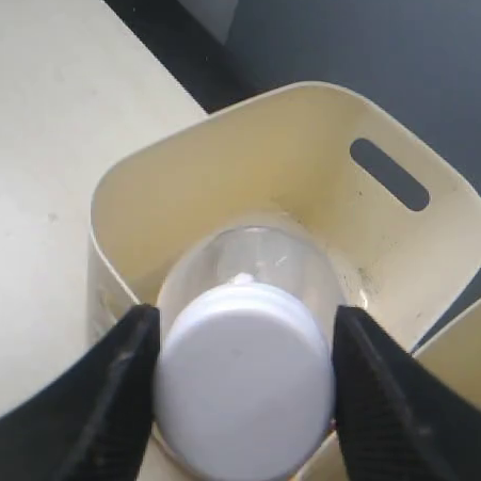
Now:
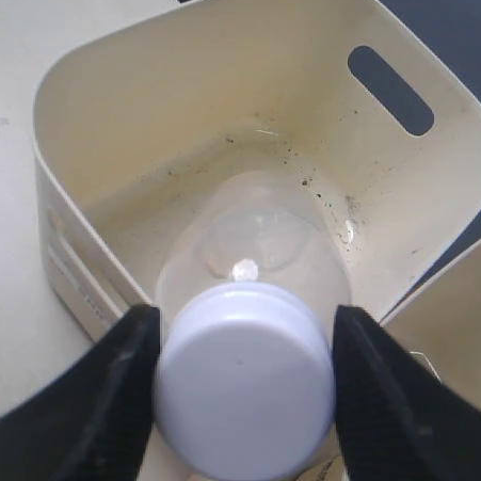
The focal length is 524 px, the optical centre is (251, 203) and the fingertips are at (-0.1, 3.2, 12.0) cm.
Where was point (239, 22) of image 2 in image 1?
[256, 126]
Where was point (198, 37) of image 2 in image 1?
[224, 140]
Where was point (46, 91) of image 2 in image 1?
[100, 189]
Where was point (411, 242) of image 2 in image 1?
[416, 307]
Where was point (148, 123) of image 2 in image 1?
[181, 210]
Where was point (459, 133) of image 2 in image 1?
[452, 209]
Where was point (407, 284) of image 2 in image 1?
[414, 341]
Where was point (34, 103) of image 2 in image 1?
[92, 198]
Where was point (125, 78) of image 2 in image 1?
[164, 176]
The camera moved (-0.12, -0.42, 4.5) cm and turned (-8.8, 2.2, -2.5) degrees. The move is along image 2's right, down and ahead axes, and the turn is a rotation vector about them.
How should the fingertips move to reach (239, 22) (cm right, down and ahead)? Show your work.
Match in image 1: (256, 126)
Lens distortion: small, but the parallax is too slight for a reliable depth
Depth by eye: about 32.1 cm
Right of the camera = (x - centre x) * depth / focal length = (239 - 251) * 32.1 / 524 = -0.7 cm
Down from the camera = (y - centre y) * depth / focal length = (22 - 203) * 32.1 / 524 = -11.1 cm
From the fingertips = (right, down, depth) - fingertips = (-0.7, -11.1, 32.1) - (-0.1, 3.2, 12.0) = (-0.6, -14.3, 20.1) cm
If I closed now, would that point be between the fingertips? no
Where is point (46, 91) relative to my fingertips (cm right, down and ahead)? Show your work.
Match in image 1: (100, 189)
Lens distortion: small
Without the rotation = (100, 189) rotated by (8.8, -2.2, 2.5) degrees = (78, 100)
Disparity in x = 78 - 46 = 32 px
Pixels from centre = 78 - 251 = -173 px
Depth = (focal length * move right - pixels from centre * move ahead) / disparity = (524 * (-0.12) - (-173) * 4.5) / 32 = (-62.88 - (-778.5)) / 32 = 715.62 / 32 = 22.4 cm
Right of the camera = (x - centre x) * depth / focal length = (46 - 251) * 22.4 / 524 = -8.8 cm
Down from the camera = (y - centre y) * depth / focal length = (91 - 203) * 22.4 / 524 = -4.8 cm
From the fingertips = (right, down, depth) - fingertips = (-8.8, -4.8, 22.4) - (-0.1, 3.2, 12.0) = (-8.7, -8.0, 10.4) cm
If I closed now, would that point be between the fingertips? no
